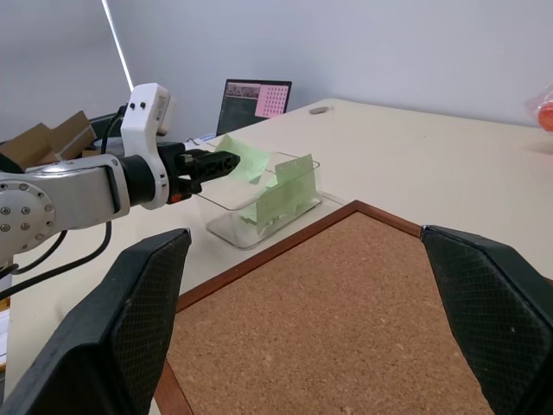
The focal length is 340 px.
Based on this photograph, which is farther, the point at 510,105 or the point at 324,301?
the point at 510,105

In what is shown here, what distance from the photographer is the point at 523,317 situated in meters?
0.061

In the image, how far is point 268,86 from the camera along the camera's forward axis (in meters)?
0.979

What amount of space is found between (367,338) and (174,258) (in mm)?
207

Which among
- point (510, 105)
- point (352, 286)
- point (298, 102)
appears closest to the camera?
point (352, 286)

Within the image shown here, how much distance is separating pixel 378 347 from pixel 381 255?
4.09 inches

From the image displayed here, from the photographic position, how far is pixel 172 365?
25.9 cm

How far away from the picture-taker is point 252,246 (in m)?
0.383

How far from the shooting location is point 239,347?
0.855 feet

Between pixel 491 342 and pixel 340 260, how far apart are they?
261 mm

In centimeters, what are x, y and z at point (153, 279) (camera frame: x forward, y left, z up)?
(7.2, 2.5, -1.5)

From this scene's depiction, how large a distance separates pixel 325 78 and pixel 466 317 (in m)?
0.840

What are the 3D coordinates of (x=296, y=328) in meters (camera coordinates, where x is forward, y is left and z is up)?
(0.268, -0.019, -0.095)

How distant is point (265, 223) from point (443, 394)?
24.0 cm

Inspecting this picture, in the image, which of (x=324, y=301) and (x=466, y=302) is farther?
(x=324, y=301)

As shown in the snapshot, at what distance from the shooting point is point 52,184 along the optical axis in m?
0.264

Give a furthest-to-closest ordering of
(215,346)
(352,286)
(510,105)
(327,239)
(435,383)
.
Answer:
(510,105)
(327,239)
(352,286)
(215,346)
(435,383)

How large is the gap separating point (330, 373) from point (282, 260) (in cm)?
13.0

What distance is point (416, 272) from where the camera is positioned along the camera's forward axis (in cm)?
29.8

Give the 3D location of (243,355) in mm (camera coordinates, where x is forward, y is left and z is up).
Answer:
(254, 22, -111)

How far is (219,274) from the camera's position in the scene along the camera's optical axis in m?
0.338

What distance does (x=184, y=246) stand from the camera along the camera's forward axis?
0.094 meters

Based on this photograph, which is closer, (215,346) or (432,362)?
(432,362)
